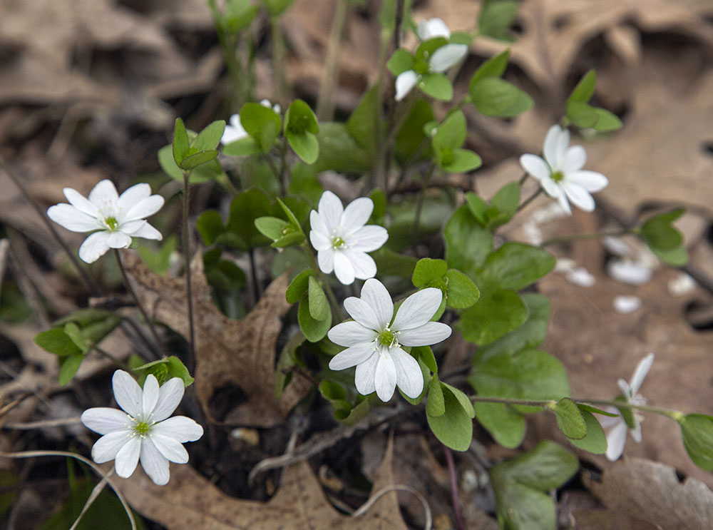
Checking the green leaf at (521, 377) against the white flower at (142, 427), the one with less depth is the white flower.
By my estimate, the thin green stem at (188, 267) is 16.3 centimetres from the camera.
The span of the white flower at (142, 427) from edge to edge is 2.3 centimetres.
For the white petal at (72, 218) versus the dry oak leaf at (225, 341), the deeper object is the dry oak leaf.
At full length, the white petal at (72, 218) measures close to 1.1 centimetres.
The distance between the camera and the thin dark stick at (138, 302) comes out to 16.9 centimetres.
The estimated width of the thin dark stick at (138, 302) is 0.1 centimetres.
